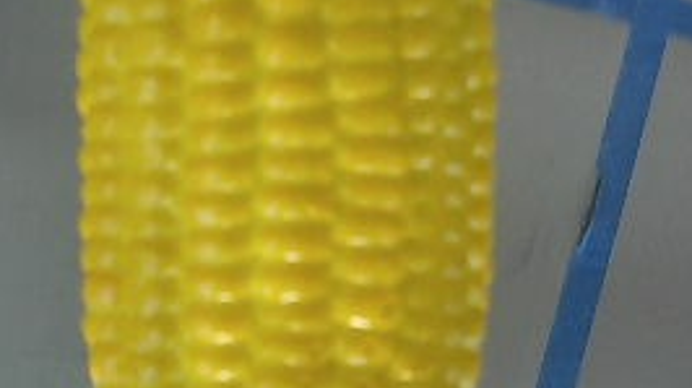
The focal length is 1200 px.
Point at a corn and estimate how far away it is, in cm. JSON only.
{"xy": [287, 69], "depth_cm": 13.4}
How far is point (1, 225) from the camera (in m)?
0.311
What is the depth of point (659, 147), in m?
0.306
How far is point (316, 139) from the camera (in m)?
0.134
